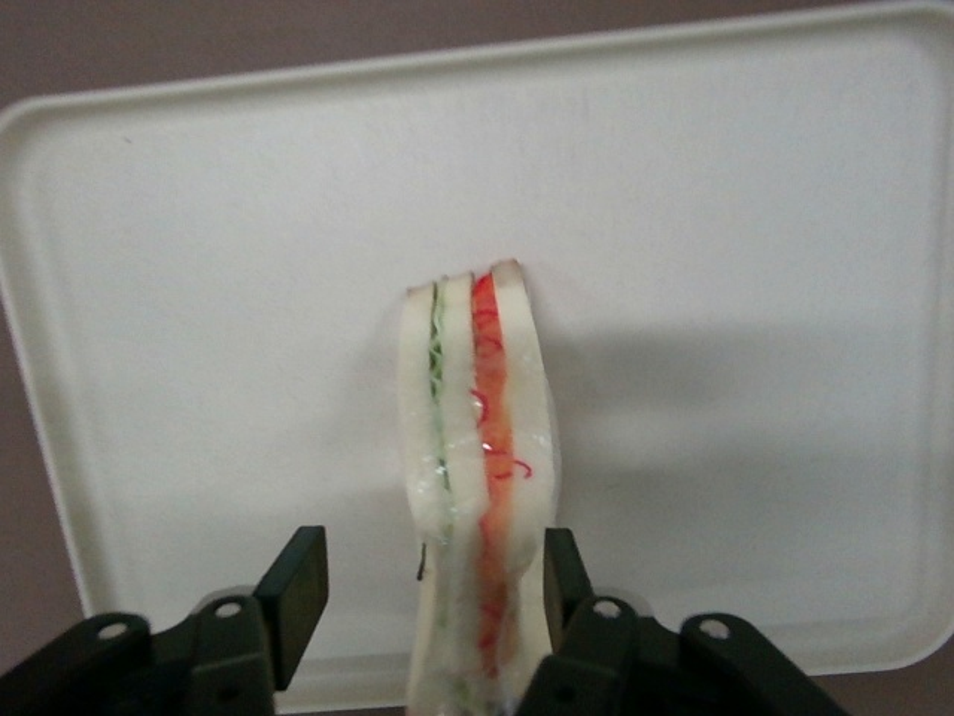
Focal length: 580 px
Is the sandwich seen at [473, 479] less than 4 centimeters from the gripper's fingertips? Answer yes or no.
yes
